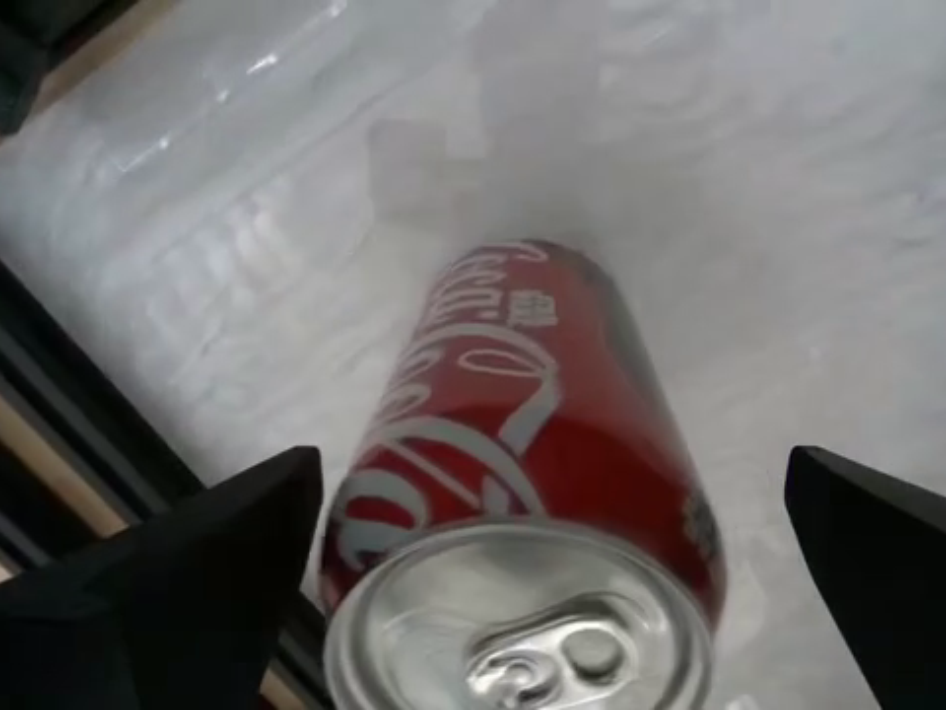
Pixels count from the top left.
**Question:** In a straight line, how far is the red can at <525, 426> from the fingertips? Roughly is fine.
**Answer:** About 2 centimeters

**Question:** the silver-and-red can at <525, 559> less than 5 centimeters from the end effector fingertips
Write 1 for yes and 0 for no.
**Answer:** 1

